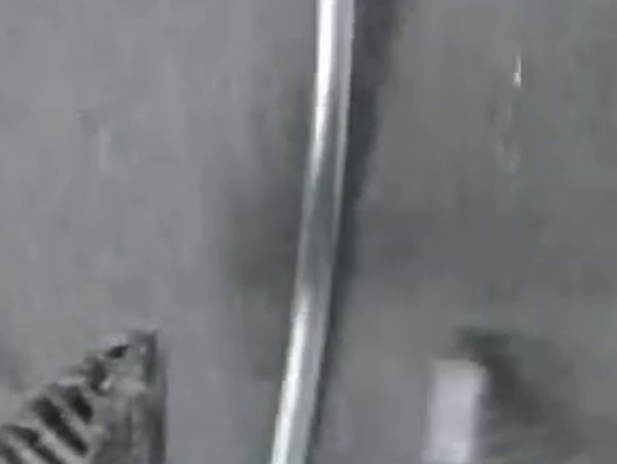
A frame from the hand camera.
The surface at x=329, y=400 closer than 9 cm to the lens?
No.
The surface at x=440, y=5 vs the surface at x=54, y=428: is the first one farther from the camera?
Yes.
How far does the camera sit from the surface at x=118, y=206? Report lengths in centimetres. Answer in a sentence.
I'd say 13.4 cm.
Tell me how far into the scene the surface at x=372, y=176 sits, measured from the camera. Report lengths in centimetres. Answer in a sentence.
That's 13.1 cm.
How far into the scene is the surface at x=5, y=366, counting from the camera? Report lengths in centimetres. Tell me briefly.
Somewhere near 14.1 cm.
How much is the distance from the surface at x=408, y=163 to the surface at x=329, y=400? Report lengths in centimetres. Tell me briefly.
Roughly 3.6 cm.
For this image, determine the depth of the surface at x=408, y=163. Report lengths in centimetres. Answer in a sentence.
Its depth is about 13.1 cm.
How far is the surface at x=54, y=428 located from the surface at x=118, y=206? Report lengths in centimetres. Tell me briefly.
Approximately 4.0 cm.
